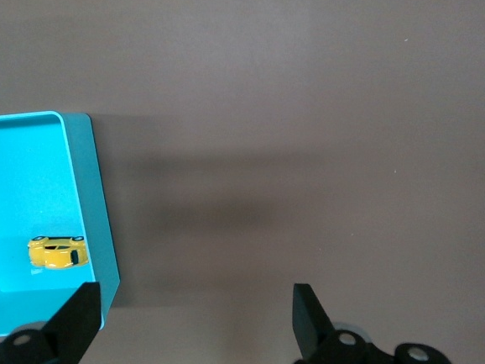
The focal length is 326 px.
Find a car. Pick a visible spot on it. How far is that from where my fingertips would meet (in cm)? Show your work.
Where the fingertips would meet: at (198, 289), depth ~ 16.4 cm
Car: at (58, 253), depth ~ 51.4 cm
Forward = object depth - fingertip depth = 51.4 - 16.4 = 35.0 cm
Right of the fingertips ~ -24.5 cm
Down from the fingertips ~ 7.7 cm
Total distance = sqrt(forward**2 + right**2 + down**2) = sqrt(35.0**2 + (-24.5)**2 + 7.7**2) = 43.4 cm
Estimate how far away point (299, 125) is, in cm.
49.4
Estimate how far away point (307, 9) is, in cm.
45.6
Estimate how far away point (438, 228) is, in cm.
52.4
